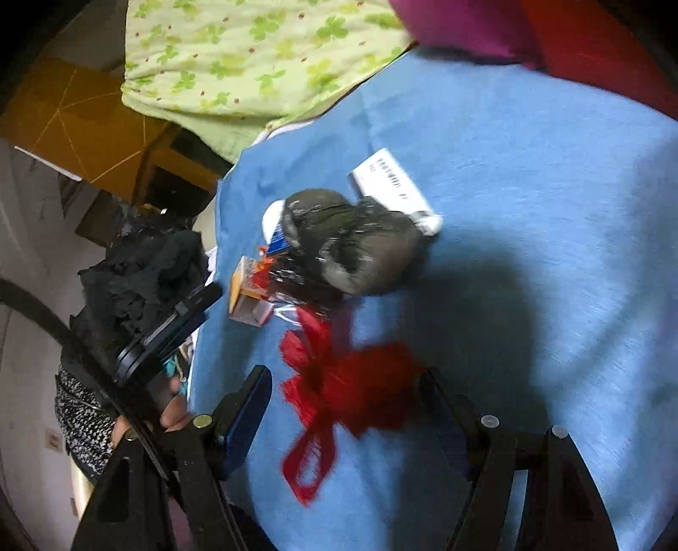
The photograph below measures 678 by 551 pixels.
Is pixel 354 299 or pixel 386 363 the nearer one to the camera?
pixel 386 363

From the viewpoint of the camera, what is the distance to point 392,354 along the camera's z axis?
0.146 metres

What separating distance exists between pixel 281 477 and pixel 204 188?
1.059 metres

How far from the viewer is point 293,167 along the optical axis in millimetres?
456

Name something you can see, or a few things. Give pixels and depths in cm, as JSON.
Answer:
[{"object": "barcode", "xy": [394, 182], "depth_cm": 18.0}]

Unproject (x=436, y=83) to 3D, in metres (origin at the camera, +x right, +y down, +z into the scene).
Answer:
(0.117, -0.271, 0.227)

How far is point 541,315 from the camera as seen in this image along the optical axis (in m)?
0.100

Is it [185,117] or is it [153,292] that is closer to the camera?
[153,292]

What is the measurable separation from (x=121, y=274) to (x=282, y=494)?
0.761 meters

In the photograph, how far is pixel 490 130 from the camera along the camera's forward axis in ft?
0.498

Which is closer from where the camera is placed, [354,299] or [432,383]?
[432,383]

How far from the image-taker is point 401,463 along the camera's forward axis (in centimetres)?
12.4

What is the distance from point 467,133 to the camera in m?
0.168

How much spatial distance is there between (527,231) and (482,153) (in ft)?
0.260

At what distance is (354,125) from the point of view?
32.5 cm

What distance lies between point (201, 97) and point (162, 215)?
1.694ft

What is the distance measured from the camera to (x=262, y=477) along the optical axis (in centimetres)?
20.9

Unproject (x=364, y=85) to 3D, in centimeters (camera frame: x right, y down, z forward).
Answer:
(4.3, -44.0, 40.4)
